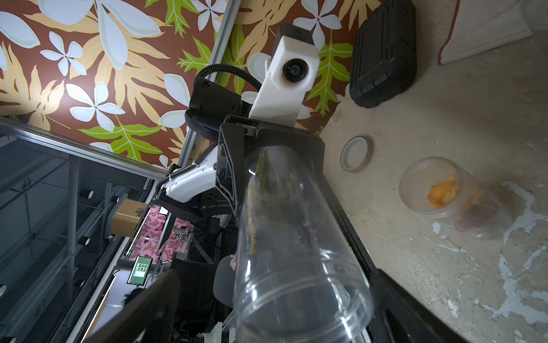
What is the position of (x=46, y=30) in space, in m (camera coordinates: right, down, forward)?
(-0.564, -0.325, 0.480)

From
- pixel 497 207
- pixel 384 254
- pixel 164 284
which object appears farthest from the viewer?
pixel 384 254

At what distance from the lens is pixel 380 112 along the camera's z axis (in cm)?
47.3

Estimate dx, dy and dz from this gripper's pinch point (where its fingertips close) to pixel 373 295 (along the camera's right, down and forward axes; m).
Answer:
(0.046, 0.004, -0.006)

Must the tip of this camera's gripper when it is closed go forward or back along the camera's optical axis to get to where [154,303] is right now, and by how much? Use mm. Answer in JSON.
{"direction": "back", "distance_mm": 18}

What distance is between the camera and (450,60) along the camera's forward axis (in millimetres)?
354

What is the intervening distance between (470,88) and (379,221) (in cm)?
25.9

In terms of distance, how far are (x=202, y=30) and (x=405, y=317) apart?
656 millimetres

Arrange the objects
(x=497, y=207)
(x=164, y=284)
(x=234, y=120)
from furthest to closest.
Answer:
(x=497, y=207) > (x=234, y=120) > (x=164, y=284)

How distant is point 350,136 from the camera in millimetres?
545

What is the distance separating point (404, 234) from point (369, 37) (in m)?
0.45

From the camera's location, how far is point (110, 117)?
0.60 meters

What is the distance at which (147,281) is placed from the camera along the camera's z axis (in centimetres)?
292.7

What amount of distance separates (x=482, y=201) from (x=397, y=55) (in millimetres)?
308

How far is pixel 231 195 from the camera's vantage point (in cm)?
16.3

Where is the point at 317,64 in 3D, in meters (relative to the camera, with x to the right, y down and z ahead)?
(0.036, -0.078, 0.153)

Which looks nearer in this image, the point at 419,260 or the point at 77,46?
the point at 419,260

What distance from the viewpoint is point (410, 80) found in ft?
1.34

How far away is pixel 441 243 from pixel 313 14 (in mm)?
596

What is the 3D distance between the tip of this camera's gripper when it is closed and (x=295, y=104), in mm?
145

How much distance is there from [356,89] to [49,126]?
0.91 meters

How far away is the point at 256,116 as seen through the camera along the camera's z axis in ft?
0.66

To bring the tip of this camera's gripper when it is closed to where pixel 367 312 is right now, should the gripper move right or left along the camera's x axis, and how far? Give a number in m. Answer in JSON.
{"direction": "right", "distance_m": 0.038}

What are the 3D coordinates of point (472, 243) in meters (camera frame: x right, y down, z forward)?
(0.271, 0.093, 0.260)

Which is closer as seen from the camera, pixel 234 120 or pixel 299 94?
pixel 299 94

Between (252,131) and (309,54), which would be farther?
(252,131)

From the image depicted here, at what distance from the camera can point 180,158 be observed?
0.67m
